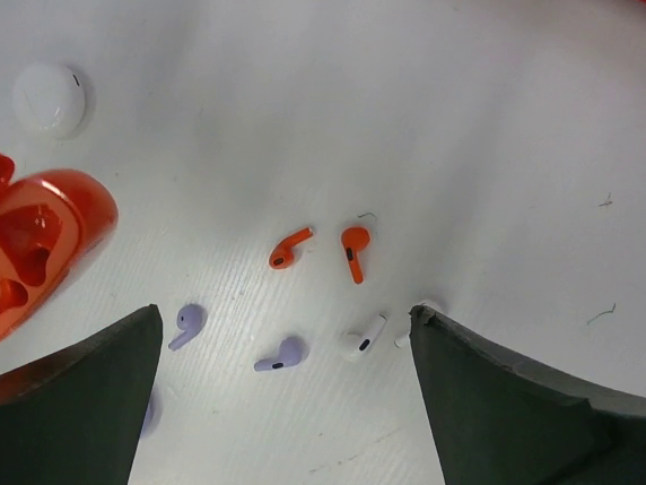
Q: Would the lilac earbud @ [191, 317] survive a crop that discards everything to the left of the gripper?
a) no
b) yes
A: a)
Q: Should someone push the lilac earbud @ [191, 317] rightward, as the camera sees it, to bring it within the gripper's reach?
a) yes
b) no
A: a)
